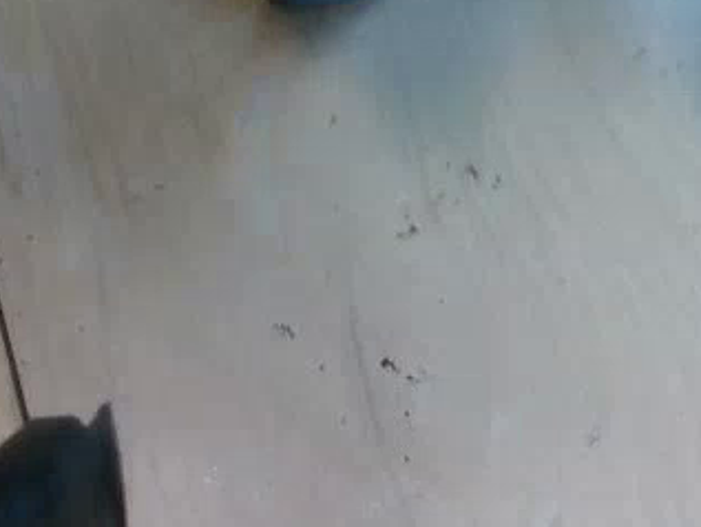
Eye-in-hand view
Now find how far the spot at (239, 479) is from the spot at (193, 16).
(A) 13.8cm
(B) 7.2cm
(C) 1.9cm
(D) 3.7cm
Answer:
A
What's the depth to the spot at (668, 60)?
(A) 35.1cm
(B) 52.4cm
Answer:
A
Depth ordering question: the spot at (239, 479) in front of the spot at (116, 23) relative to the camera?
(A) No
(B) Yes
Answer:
B
